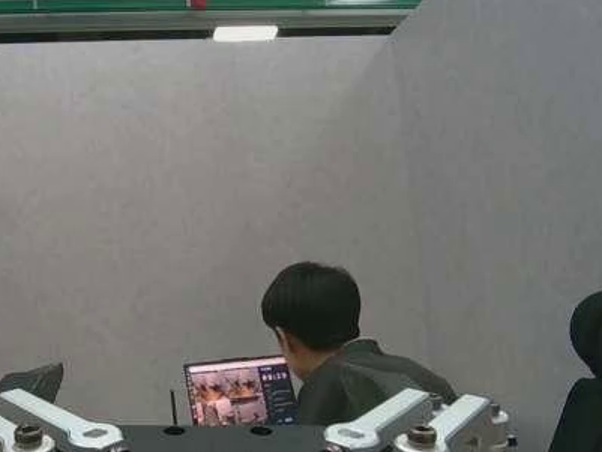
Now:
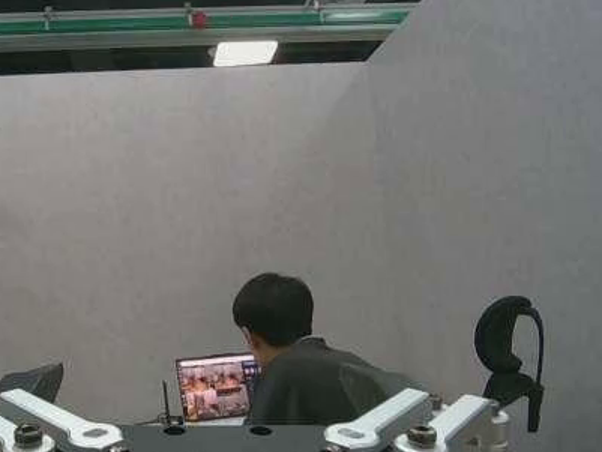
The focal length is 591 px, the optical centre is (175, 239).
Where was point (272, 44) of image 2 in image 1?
[273, 28]
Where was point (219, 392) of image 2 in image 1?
[234, 402]
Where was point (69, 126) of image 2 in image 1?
[62, 102]
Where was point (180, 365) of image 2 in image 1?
[190, 371]
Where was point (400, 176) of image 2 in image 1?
[431, 159]
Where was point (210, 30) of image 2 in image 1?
[209, 13]
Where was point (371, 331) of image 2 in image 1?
[398, 331]
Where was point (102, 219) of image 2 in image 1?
[99, 206]
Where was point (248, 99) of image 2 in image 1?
[261, 74]
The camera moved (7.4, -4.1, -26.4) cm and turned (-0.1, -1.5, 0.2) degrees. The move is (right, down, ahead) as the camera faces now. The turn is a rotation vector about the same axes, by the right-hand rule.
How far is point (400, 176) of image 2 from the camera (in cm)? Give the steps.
Match in image 1: (431, 159)
Lens distortion: small
Without the rotation = (431, 159) rotated by (0.1, 1.5, -0.2) degrees = (449, 156)
Parallax in x = 449 - 400 = 49 px
Pixels from centre = 449 - 175 = 274 px
Depth = (focal length × move right - pixels from centre × move ahead) / parallax = (591 × 7.4 - 274 × (-26.4)) / 49 = (4373.4 - (-7233.6)) / 49 = 11607 / 49 = 236.9 cm
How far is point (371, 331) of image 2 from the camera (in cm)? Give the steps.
Match in image 1: (398, 331)
Lens distortion: small
Without the rotation = (398, 331) rotated by (0.1, 1.5, -0.2) degrees = (416, 330)
Parallax in x = 416 - 371 = 45 px
Pixels from centre = 416 - 175 = 241 px
Depth = (focal length × move right - pixels from centre × move ahead) / parallax = (591 × 7.4 - 241 × (-26.4)) / 45 = (4373.4 - (-6362.4)) / 45 = 10735.8 / 45 = 238.6 cm
